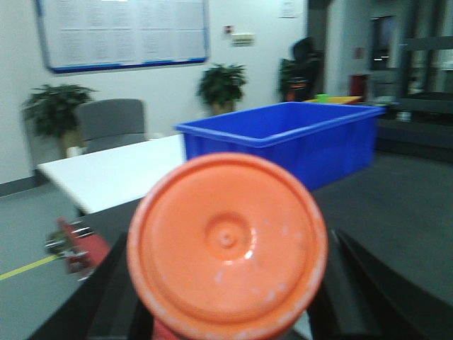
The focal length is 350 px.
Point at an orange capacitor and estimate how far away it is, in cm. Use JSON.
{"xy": [227, 242], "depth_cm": 10.0}
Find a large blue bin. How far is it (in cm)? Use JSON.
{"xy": [323, 142], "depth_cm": 84.7}
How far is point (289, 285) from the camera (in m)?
0.09
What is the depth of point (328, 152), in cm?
87.2
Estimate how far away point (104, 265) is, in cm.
10.1
